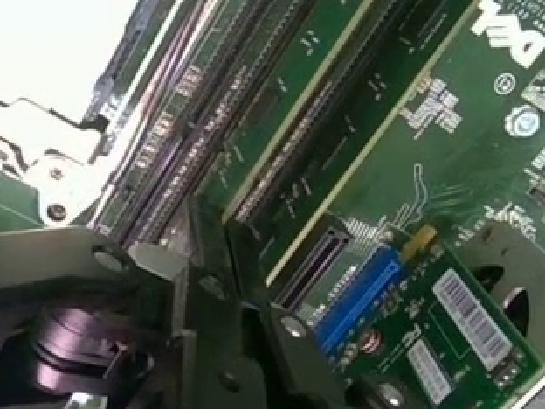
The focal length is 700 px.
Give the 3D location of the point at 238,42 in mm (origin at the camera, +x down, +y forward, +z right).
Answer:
(-39, 173, -9)

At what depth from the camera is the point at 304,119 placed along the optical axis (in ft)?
0.599

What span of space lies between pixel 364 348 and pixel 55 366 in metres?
0.097

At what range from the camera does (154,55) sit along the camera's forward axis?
16.9 cm

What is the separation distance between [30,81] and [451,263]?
11.1cm

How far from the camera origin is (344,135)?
16.7 cm

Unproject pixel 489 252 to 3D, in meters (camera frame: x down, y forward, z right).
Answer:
(0.012, 0.171, 0.050)

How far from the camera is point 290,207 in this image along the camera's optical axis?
176 mm

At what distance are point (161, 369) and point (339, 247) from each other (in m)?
0.095

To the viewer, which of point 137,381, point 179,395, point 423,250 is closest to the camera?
point 179,395

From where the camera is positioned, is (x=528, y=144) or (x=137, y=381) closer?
(x=137, y=381)

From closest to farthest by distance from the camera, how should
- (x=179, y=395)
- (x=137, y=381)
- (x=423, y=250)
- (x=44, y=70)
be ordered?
(x=179, y=395) < (x=137, y=381) < (x=44, y=70) < (x=423, y=250)

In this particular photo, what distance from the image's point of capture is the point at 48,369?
0.110 meters

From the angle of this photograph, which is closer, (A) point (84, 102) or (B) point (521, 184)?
(A) point (84, 102)

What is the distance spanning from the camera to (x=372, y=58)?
0.173m

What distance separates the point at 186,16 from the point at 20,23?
3.9 centimetres

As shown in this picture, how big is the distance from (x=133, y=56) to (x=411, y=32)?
63 mm

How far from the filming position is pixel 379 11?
0.174 m

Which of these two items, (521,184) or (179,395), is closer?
(179,395)

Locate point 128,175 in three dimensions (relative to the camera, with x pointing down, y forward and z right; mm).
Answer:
(-8, 183, -38)

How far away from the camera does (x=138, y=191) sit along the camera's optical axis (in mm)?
185

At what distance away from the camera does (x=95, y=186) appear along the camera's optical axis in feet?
0.597

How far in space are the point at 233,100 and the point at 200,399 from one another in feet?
0.340
